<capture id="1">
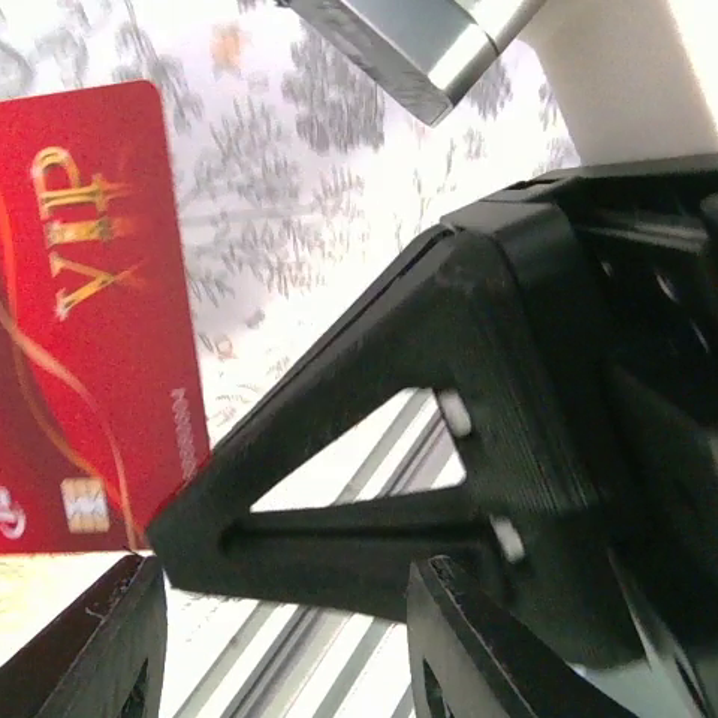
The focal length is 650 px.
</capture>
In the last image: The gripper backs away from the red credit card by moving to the right.
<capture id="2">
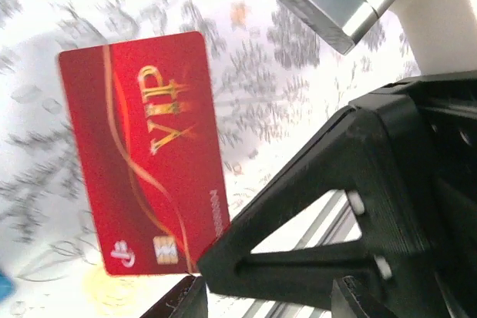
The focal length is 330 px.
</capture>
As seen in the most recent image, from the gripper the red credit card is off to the left.
